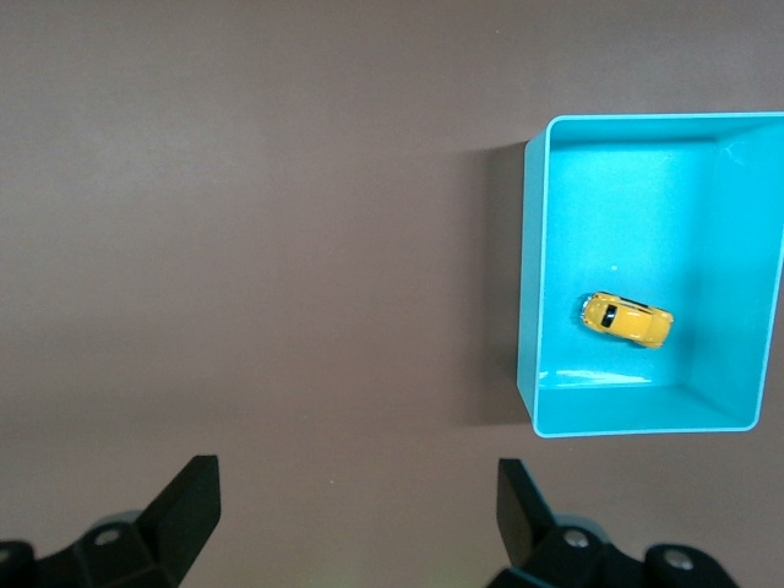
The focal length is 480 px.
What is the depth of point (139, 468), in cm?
60.9
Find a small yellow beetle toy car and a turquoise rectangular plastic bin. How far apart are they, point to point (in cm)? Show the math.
Small yellow beetle toy car: pixel (608, 312), depth: about 55.0 cm
Turquoise rectangular plastic bin: pixel (652, 208), depth: about 55.1 cm
Offset across the image: about 13.3 cm
Depth offset = 55.1 - 55.0 = 0.1 cm
Distance = sqrt(offset across the image^2 + depth offset^2) = sqrt(13.3^2 + 0.1^2) = 13.3 cm
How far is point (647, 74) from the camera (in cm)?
52.1
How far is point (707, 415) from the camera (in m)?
0.52
